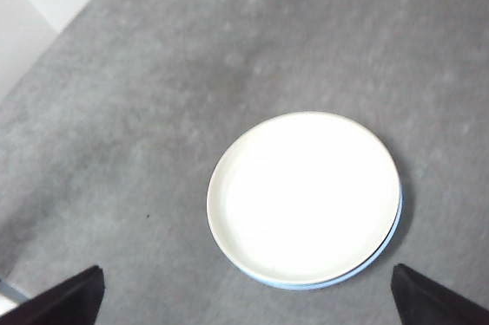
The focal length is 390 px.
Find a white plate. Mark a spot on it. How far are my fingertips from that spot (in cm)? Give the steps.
Where the fingertips would meet: pixel (250, 277), depth ≈ 12.3 cm
White plate: pixel (305, 198), depth ≈ 43.8 cm
Ahead = object depth - fingertip depth = 43.8 - 12.3 = 31.5 cm
Right of the fingertips ≈ 6.4 cm
Down from the fingertips ≈ -1.3 cm
Straight-line distance = √(ahead² + right² + down²) = √(31.5² + 6.4² + (-1.3)²) = 32.2 cm
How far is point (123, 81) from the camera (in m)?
0.671
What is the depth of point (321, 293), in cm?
38.5
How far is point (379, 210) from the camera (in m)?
0.396
